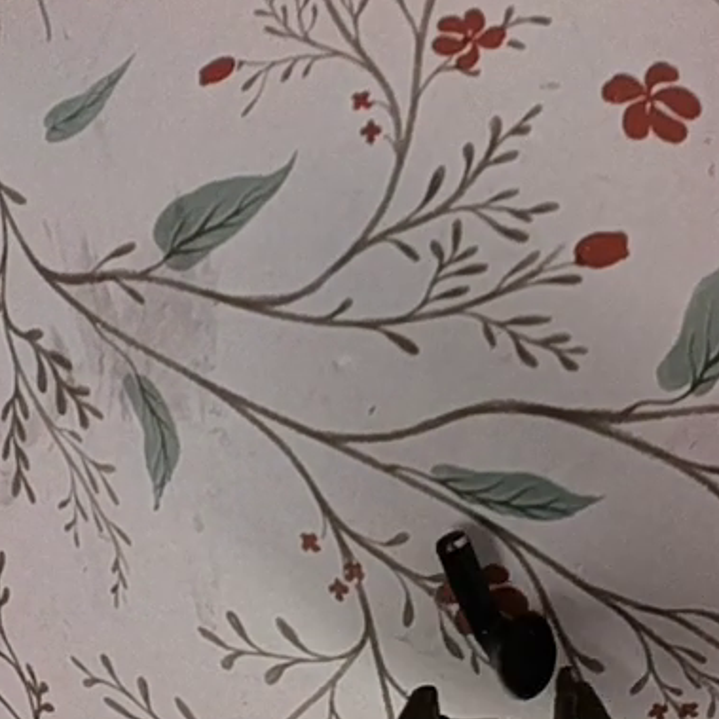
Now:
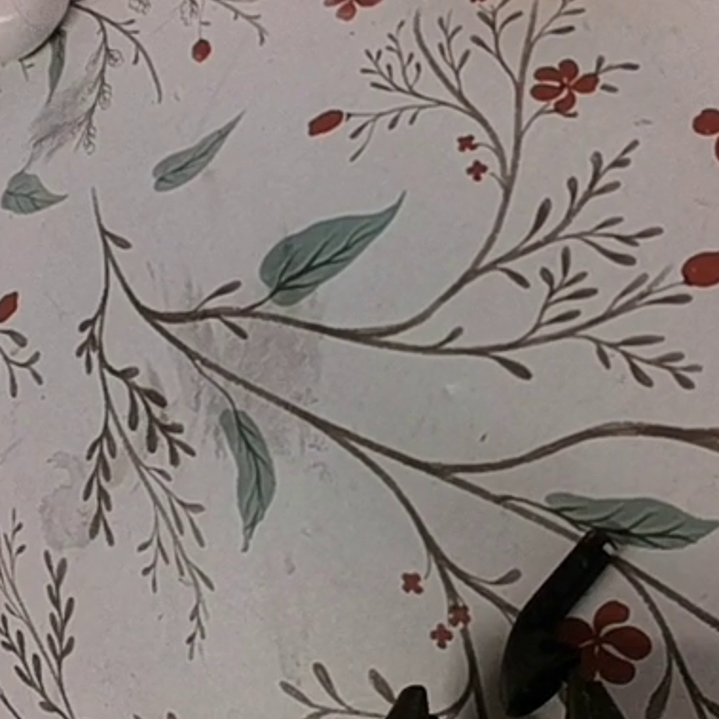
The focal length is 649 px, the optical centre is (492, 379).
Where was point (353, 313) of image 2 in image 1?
[246, 281]
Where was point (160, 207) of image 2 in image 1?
[52, 160]
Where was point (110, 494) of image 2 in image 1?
[27, 454]
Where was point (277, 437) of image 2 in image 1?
[179, 402]
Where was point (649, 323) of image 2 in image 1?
[538, 303]
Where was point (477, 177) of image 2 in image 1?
[370, 139]
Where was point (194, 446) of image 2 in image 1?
[101, 409]
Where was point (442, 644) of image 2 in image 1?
[340, 596]
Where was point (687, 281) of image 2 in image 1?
[579, 261]
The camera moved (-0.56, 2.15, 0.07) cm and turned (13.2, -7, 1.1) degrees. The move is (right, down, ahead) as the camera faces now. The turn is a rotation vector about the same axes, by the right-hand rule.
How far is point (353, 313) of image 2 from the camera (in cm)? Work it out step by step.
Same point in image 1: (246, 281)
Lens distortion: too large to triangulate
Depth by eye ≈ 11.8 cm
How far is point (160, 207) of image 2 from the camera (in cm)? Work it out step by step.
Same point in image 1: (52, 160)
Lens distortion: too large to triangulate
Depth by eye ≈ 13.1 cm
